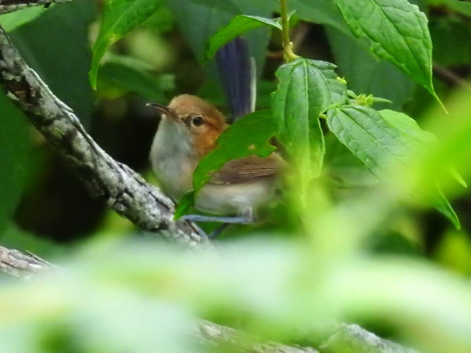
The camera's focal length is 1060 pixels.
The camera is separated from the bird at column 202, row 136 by 53.9 centimetres.
